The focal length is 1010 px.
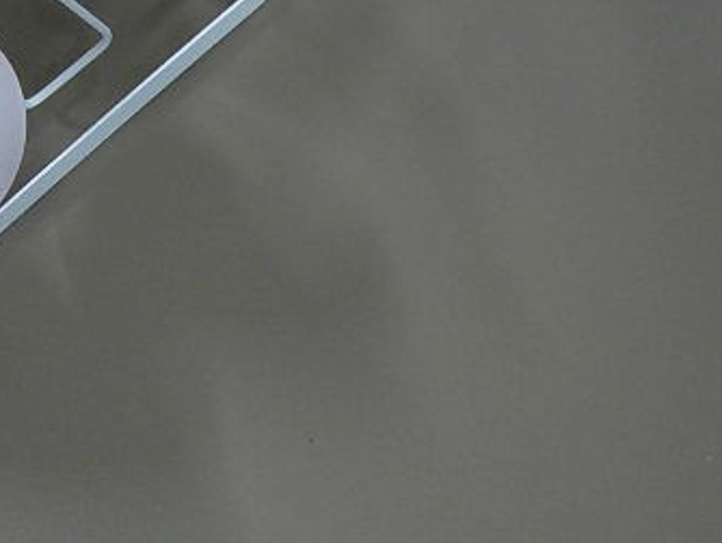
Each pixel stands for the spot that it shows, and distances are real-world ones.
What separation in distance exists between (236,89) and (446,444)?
153mm

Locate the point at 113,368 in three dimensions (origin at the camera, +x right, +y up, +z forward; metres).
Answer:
(-0.091, -0.036, 0.377)

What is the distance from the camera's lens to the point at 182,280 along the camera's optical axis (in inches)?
14.83

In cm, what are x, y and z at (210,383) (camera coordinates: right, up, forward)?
(-5.5, -4.1, 37.3)

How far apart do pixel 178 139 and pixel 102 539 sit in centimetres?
14.9

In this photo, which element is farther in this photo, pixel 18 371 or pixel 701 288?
pixel 18 371

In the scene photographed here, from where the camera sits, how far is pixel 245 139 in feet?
1.242

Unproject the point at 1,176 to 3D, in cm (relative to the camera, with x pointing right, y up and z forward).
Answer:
(-10.3, 2.7, 29.0)

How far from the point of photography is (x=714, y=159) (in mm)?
359

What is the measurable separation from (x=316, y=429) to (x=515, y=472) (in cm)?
7.2

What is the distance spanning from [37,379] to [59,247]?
0.162 ft

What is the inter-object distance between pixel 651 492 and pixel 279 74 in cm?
20.2

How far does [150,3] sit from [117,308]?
11.8 centimetres

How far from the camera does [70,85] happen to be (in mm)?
386

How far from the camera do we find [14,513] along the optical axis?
0.377m

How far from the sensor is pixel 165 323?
0.376 meters

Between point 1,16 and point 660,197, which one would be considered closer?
point 660,197

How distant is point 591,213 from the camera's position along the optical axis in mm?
362

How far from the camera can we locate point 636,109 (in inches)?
14.31

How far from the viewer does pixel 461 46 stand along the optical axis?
372 mm

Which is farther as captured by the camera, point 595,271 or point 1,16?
point 1,16
